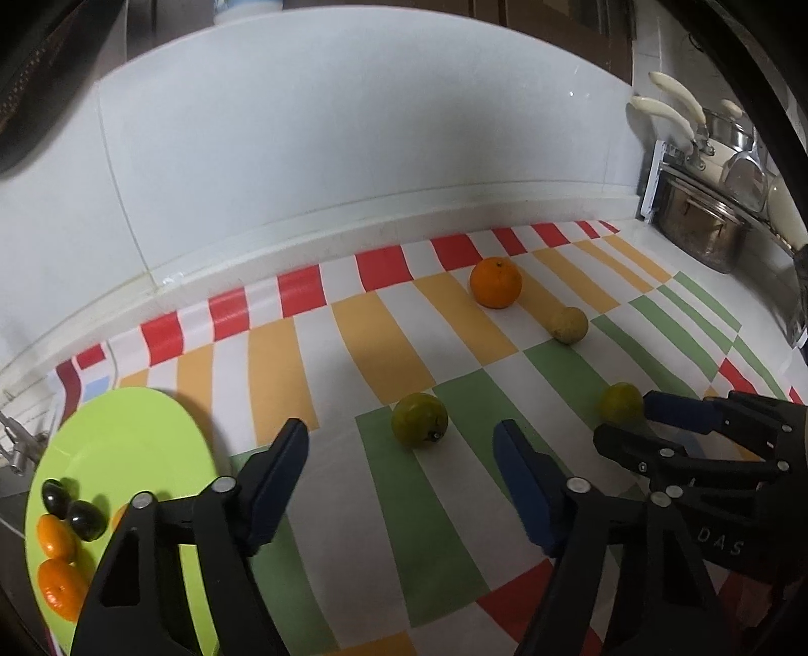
> The green fruit located at <419, 427> width, in inches? No need to be exact. Just the number.
1
> What depth does the camera see the pale yellow fruit located at <568, 326> at, in inches? No need to be exact. Just the number.
8
> camera to the green fruit located at <419, 427> distance pls
Use inches. No need to be exact. Just the number.
6
> Between the green fruit located at <419, 427> and the pale yellow fruit located at <568, 326>, how far is it, in inches? No need to be exact. Just the number.
5
